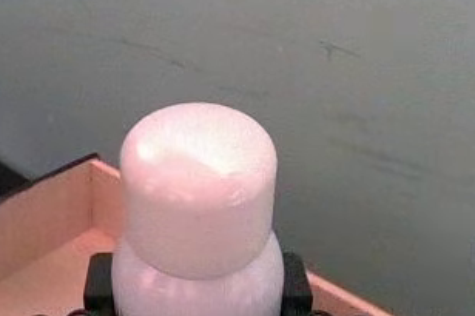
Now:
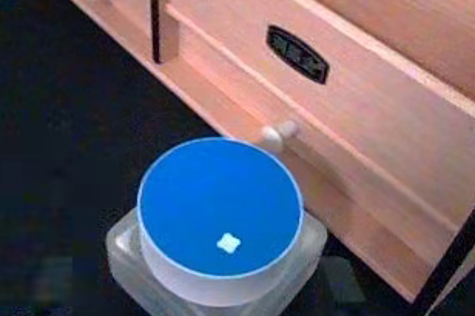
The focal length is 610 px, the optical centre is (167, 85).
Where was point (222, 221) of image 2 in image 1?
out of view
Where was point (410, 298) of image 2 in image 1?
out of view
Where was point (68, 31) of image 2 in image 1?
out of view
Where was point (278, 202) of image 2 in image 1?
out of view
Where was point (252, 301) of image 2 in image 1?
out of view
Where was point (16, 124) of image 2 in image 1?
out of view
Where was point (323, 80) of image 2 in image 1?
out of view
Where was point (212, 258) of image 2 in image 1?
out of view
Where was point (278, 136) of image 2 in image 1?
out of view
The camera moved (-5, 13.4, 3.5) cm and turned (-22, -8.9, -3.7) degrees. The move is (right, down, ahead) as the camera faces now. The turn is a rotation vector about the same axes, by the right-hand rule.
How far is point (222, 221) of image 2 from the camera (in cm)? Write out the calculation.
Same point in image 1: out of view, so can't triangulate
Depth ~ 19.2 cm
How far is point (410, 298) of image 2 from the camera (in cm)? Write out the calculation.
Same point in image 1: out of view, so can't triangulate
Depth ~ 22.7 cm
